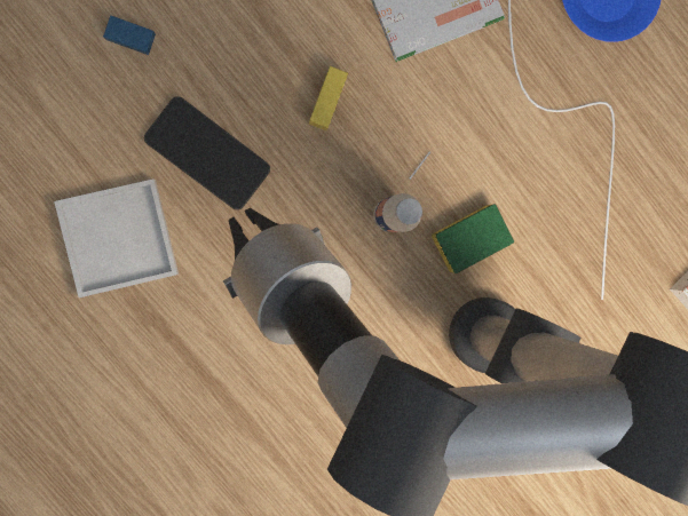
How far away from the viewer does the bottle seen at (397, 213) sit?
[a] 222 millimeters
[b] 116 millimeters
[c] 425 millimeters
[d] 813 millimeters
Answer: [d]
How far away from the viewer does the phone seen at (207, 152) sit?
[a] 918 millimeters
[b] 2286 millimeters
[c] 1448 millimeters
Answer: [a]
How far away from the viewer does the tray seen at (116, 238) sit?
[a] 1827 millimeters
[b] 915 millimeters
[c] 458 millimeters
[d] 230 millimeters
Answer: [b]
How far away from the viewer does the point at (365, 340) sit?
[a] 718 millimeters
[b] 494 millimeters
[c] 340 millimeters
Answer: [b]
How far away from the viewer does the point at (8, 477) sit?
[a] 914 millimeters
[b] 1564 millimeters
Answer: [a]
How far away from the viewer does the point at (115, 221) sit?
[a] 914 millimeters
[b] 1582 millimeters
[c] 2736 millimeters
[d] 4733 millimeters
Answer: [a]
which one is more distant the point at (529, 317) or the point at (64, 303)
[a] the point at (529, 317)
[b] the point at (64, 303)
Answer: [b]
